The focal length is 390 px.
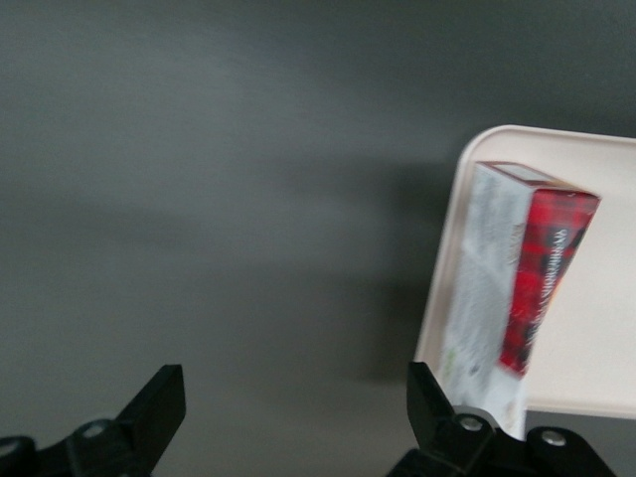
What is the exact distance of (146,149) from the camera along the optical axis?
1.026ft

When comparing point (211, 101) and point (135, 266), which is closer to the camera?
point (211, 101)

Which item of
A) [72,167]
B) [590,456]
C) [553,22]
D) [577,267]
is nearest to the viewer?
[590,456]

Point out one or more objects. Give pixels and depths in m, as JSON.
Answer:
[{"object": "tray", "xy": [595, 338], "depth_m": 0.369}, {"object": "box", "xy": [516, 289], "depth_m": 0.246}]

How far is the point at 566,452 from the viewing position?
0.090m

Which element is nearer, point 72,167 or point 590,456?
point 590,456

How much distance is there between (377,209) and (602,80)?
0.198m

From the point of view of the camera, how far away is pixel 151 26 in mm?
283

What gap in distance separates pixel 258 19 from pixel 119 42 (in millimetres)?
106

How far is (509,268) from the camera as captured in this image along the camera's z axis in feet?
0.831

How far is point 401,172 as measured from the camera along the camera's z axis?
319 millimetres

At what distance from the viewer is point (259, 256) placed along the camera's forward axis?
34.5 cm

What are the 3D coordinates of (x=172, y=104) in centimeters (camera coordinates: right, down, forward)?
(-11.7, -10.9, 30.1)

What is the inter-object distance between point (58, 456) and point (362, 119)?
276mm

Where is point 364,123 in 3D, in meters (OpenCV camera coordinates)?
(0.035, -0.096, 0.306)

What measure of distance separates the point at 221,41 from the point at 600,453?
1.822 feet

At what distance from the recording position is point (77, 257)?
34.5 cm

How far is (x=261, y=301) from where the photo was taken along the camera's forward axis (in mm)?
360
